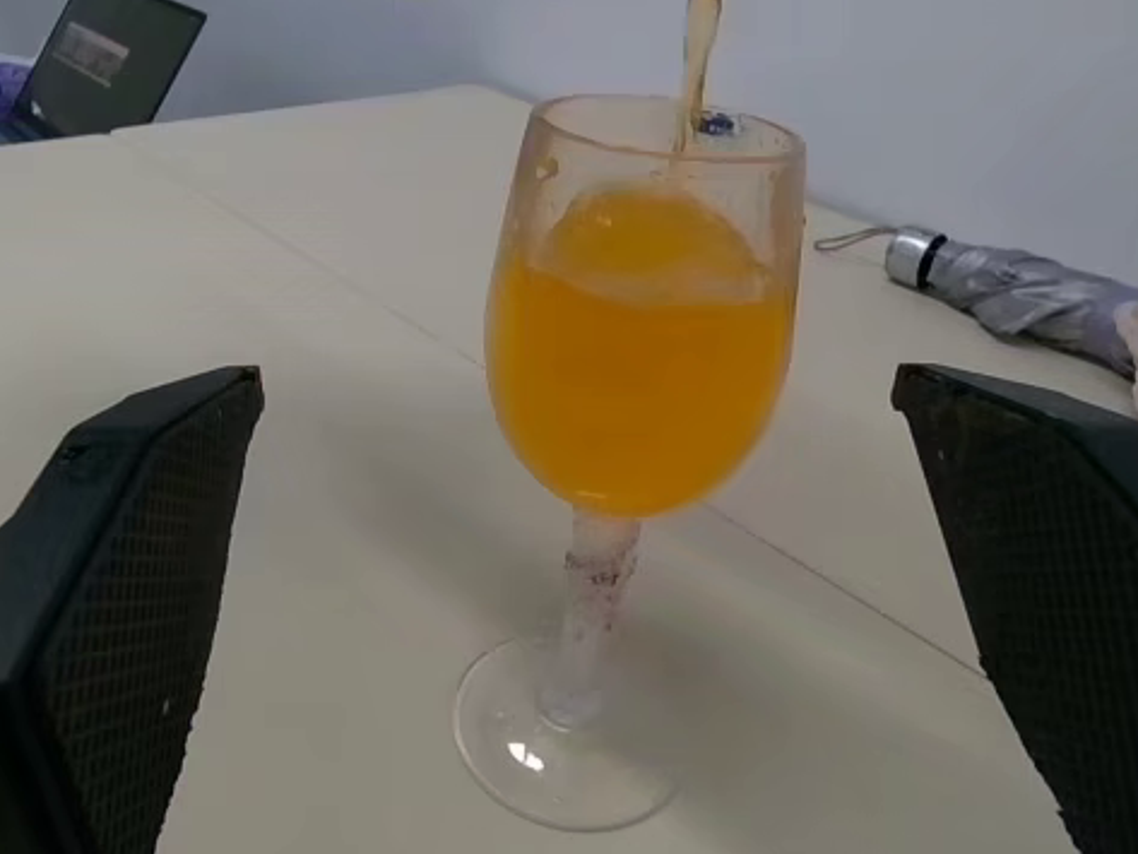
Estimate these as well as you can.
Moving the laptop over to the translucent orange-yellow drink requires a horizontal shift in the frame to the right.
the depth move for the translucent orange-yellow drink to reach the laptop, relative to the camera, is farther
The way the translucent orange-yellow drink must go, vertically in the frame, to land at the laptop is up.
